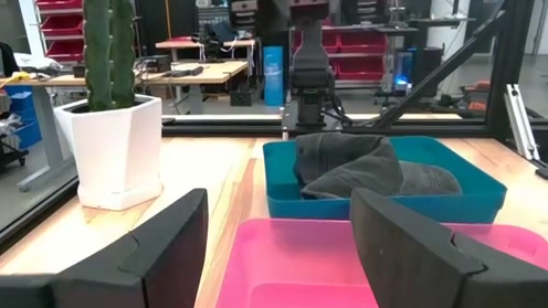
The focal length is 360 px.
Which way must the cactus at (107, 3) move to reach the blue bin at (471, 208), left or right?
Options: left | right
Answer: right
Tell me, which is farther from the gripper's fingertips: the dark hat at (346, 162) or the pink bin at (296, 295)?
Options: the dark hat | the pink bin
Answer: the dark hat
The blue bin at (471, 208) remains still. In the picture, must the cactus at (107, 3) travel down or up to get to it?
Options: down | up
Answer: down
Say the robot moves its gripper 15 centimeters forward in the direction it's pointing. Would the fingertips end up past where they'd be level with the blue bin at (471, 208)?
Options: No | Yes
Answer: No
